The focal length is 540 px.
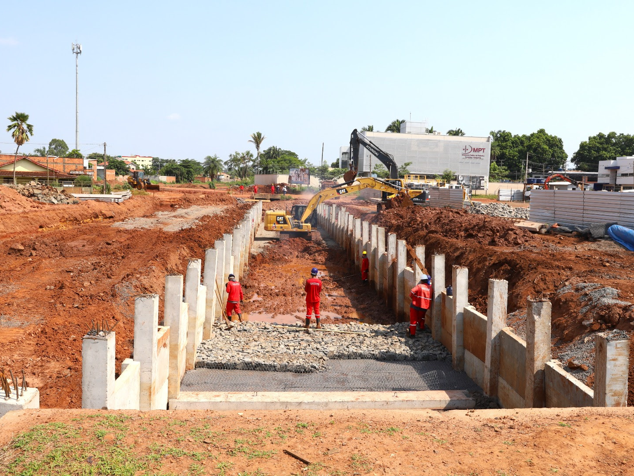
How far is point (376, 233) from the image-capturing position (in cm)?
1763

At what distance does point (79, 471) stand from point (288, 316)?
38.4 ft

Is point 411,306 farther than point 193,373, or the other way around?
point 411,306

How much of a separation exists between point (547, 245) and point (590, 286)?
717cm

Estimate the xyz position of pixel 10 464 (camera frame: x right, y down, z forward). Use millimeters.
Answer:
(-2254, 1668, 4025)

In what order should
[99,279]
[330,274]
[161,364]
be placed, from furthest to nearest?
[330,274]
[99,279]
[161,364]

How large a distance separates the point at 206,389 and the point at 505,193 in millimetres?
51645

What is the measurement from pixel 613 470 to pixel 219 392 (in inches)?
235

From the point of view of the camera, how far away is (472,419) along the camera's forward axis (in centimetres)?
531

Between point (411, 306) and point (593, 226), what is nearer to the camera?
point (411, 306)

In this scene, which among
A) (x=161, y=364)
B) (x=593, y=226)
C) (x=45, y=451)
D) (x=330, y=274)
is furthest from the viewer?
(x=330, y=274)

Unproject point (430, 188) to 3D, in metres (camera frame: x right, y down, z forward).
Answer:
(8.34, -3.62, 39.89)

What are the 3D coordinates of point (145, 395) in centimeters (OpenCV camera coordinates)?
(-216, 198, 688)

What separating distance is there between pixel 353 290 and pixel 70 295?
32.8 feet

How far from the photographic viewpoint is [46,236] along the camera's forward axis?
22260 millimetres

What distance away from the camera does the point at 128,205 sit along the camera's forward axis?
119ft

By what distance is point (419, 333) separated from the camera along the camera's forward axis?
1191 centimetres

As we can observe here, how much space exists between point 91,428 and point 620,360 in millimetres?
5260

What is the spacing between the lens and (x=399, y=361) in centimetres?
1044

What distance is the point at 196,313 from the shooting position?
9600mm

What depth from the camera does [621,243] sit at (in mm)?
16858

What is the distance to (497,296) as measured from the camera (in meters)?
8.31

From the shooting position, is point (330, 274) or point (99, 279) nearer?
point (99, 279)
